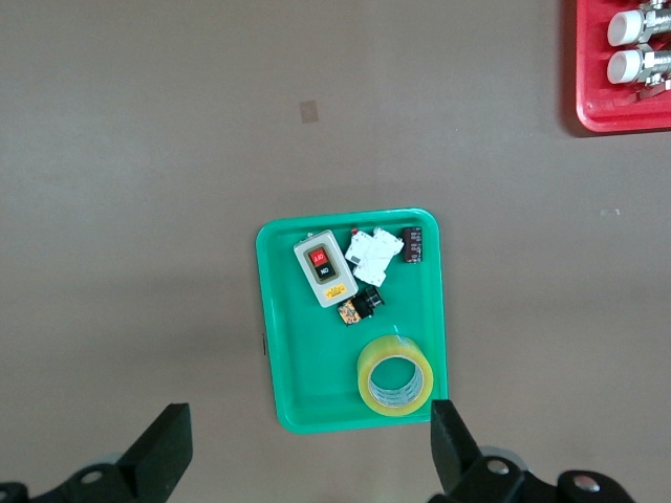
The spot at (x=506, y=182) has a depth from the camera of 23.5 inches.
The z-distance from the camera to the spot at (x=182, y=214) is 23.6 inches.
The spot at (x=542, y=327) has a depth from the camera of 25.0 inches.
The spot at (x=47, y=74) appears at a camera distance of 22.2 inches.
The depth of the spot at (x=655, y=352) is 25.3 inches.
